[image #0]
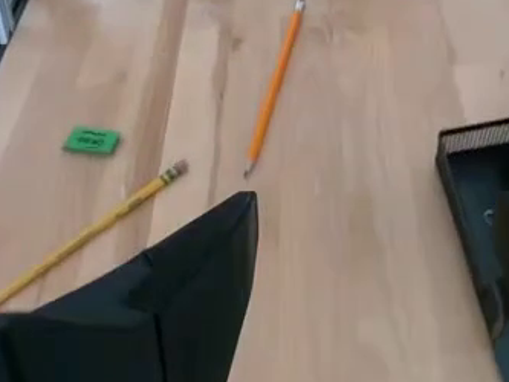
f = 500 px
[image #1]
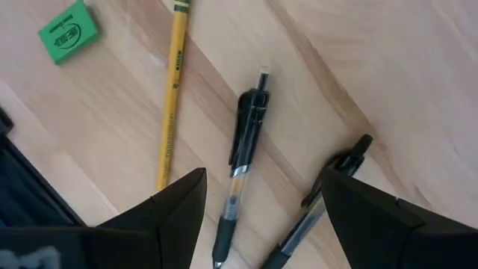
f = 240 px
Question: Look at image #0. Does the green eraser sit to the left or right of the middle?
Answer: left

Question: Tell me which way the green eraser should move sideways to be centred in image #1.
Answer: right

